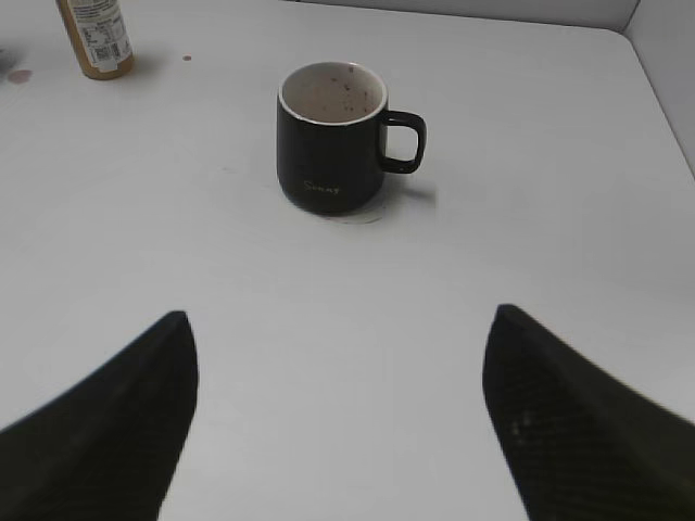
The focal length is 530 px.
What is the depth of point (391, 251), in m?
0.400
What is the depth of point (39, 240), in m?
0.391
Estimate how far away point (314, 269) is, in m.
0.386
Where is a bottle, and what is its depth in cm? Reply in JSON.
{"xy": [95, 26], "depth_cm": 48.0}
